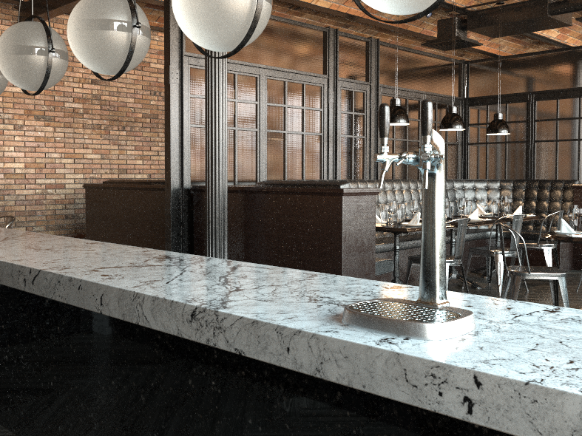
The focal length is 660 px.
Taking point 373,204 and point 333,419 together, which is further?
point 373,204

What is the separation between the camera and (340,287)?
2088 millimetres

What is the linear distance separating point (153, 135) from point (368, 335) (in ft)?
30.2

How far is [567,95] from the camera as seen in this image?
9302 millimetres

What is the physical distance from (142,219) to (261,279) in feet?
17.0

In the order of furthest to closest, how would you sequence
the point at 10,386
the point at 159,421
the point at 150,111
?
the point at 150,111 > the point at 10,386 > the point at 159,421

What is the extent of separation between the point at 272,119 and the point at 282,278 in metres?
5.35

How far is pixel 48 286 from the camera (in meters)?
2.41

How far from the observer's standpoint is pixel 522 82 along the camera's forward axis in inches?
385

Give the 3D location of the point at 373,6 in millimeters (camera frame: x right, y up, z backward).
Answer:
(214, 553, -1702)

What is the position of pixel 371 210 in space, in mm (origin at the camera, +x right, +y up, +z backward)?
(667, 59, -5455)

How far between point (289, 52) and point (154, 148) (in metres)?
3.49

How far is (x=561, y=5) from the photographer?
7.94 meters

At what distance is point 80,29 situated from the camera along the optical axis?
255cm

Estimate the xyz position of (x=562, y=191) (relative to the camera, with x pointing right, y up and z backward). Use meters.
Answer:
(3.71, 0.36, -9.05)

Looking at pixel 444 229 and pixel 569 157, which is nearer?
pixel 444 229

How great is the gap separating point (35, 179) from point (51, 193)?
300 mm

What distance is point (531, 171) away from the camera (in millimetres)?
9721

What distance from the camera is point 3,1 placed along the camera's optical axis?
8.22m

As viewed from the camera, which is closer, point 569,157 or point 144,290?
point 144,290

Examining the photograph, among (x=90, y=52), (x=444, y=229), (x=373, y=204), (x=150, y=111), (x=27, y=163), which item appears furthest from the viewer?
(x=150, y=111)

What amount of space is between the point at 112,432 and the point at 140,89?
8164mm

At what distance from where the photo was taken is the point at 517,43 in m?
11.9
